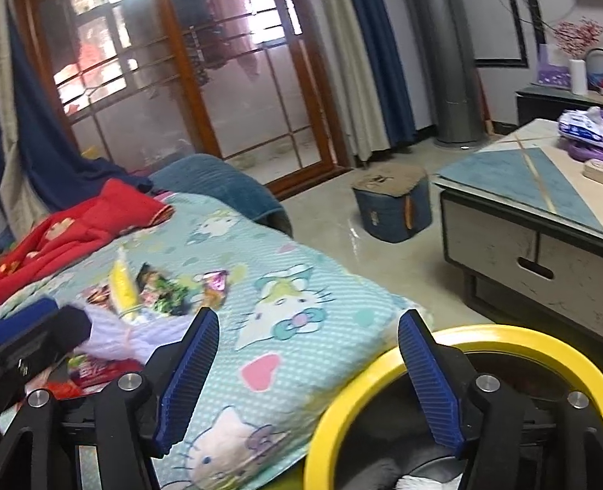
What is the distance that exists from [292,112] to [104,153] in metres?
1.228

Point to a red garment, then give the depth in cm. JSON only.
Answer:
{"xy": [65, 234], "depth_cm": 62.2}

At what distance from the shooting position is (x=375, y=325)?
29.0cm

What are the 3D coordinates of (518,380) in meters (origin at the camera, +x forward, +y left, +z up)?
(0.268, -0.217, -0.140)

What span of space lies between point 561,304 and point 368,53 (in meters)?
1.796

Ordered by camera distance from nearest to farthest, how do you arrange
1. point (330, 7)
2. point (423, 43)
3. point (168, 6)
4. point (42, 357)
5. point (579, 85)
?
point (42, 357)
point (579, 85)
point (168, 6)
point (330, 7)
point (423, 43)

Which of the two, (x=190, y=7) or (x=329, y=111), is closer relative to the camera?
(x=190, y=7)

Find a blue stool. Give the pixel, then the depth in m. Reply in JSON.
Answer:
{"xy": [389, 203], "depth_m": 1.275}

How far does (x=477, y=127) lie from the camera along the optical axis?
2013mm

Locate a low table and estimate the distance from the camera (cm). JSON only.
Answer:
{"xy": [585, 223], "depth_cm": 46.9}

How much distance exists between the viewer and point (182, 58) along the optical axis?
1619 millimetres

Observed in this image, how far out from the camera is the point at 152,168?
1.828m

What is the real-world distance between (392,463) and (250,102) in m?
2.044

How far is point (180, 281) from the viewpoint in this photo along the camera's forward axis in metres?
0.432

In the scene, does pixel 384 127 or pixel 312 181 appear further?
pixel 312 181

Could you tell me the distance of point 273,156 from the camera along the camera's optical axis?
2.166 m

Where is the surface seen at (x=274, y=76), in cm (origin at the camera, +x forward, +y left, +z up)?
(196.9, 17.9, 108.0)

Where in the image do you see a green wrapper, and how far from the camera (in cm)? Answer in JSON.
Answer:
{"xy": [164, 294], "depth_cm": 35.3}

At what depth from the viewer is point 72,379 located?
10.85 inches

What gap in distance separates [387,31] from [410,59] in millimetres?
343

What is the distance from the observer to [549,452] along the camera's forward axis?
52mm
